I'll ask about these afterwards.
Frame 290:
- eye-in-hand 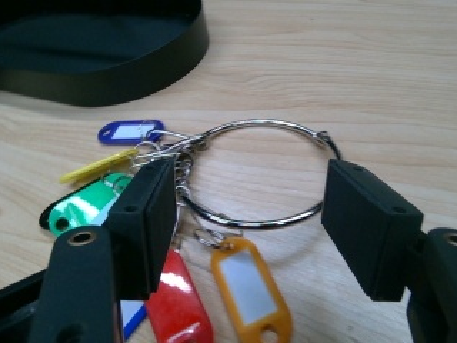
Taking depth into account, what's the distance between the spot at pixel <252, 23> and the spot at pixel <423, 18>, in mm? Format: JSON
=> {"result_mm": 139}
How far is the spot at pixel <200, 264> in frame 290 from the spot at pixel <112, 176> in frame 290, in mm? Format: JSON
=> {"result_mm": 68}
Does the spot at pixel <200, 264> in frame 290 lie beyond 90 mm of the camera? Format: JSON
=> {"result": true}
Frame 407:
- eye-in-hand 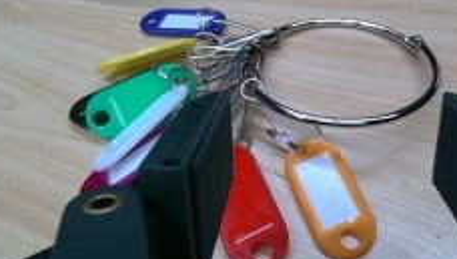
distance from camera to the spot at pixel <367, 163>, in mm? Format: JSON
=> {"result_mm": 163}
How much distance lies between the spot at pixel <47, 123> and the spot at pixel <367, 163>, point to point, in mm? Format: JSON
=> {"result_mm": 140}
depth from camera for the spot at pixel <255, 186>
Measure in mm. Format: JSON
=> {"result_mm": 154}
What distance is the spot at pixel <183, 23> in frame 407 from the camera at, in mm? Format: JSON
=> {"result_mm": 232}
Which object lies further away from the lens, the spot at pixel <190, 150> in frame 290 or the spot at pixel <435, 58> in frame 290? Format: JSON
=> {"result": "spot at pixel <435, 58> in frame 290"}
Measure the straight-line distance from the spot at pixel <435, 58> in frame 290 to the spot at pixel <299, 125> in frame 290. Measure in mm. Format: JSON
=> {"result_mm": 116}
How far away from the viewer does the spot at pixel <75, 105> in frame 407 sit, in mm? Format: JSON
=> {"result_mm": 204}
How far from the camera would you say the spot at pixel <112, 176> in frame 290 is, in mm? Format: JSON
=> {"result_mm": 163}
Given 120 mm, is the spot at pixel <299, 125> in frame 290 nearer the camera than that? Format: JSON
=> {"result": false}
